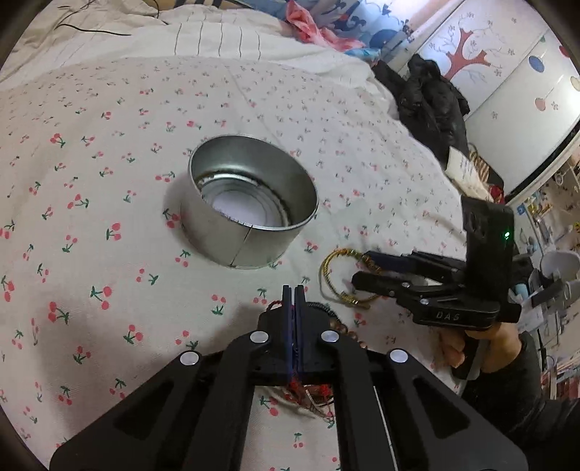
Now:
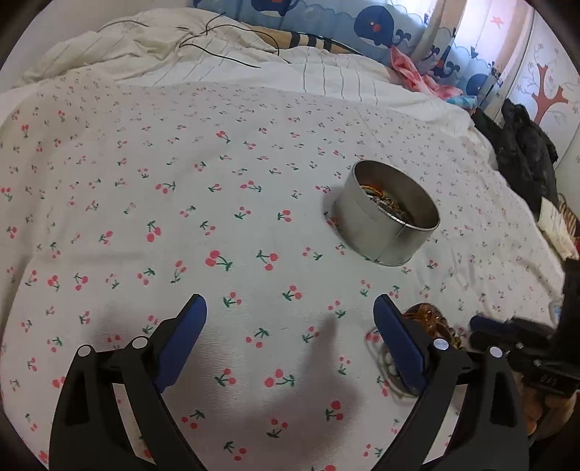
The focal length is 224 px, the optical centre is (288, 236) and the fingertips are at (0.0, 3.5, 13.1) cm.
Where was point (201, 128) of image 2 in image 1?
[40, 133]
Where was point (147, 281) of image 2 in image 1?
out of view
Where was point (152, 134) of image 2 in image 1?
out of view
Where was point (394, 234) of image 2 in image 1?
[241, 238]
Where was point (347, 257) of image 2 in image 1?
[191, 269]
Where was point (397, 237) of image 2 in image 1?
[247, 241]
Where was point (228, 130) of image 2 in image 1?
[65, 129]
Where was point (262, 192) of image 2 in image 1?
[89, 207]
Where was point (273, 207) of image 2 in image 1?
[102, 224]
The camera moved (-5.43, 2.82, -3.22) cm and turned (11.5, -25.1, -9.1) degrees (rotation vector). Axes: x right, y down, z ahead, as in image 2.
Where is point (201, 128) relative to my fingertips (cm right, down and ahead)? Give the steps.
In image 1: (40, 133)
Lens distortion: too large to triangulate
Depth by eye ≈ 23.2 cm
Right of the camera ≈ -10.5 cm
Down from the camera ≈ -13.0 cm
Offset = (right, down, depth) − fingertips = (-10.5, -13.0, 23.2) − (0.0, 3.5, 13.1) = (-10.5, -16.5, 10.1) cm
Between the fingers? no
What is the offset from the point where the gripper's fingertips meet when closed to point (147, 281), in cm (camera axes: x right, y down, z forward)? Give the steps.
In image 1: out of view, so can't triangulate
Depth by eye ≈ 13.0 cm
Right of the camera ≈ -9.7 cm
Down from the camera ≈ 3.1 cm
Offset = (right, down, depth) − fingertips = (-9.7, 3.1, 13.0) − (0.0, 3.5, 13.1) = (-9.7, -0.4, -0.1) cm
Between the fingers? no
